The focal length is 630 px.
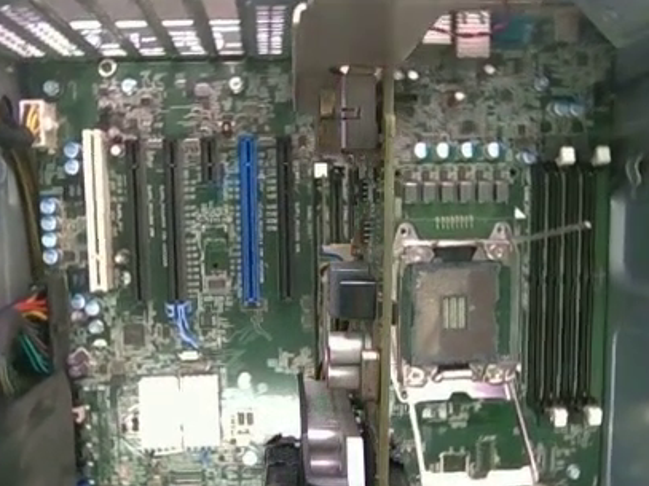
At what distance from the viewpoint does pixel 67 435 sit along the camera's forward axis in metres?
0.314

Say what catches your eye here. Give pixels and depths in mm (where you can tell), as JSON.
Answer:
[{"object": "motherboard", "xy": [204, 313], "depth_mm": 350}, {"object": "gpu", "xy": [383, 282]}, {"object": "processor socket", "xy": [453, 313], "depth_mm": 361}]

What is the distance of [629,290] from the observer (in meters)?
0.351

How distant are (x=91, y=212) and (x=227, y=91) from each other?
98 mm

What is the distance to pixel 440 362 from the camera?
1.183ft

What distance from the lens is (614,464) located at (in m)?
0.364

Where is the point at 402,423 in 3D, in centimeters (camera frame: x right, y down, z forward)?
(4.5, 10.5, 36.3)

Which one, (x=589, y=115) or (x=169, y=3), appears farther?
(x=589, y=115)

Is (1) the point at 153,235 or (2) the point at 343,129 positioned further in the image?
(1) the point at 153,235

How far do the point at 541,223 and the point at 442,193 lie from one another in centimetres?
6.1

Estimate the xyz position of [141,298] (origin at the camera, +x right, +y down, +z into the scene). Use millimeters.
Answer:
(-100, 31, 338)

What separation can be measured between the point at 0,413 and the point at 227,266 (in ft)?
0.460

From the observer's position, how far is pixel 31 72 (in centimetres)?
33.4

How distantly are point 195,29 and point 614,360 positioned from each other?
0.956ft

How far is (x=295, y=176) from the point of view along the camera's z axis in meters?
0.351

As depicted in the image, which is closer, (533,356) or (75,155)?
(75,155)

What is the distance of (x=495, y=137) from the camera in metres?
0.360

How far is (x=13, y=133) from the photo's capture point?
0.286m
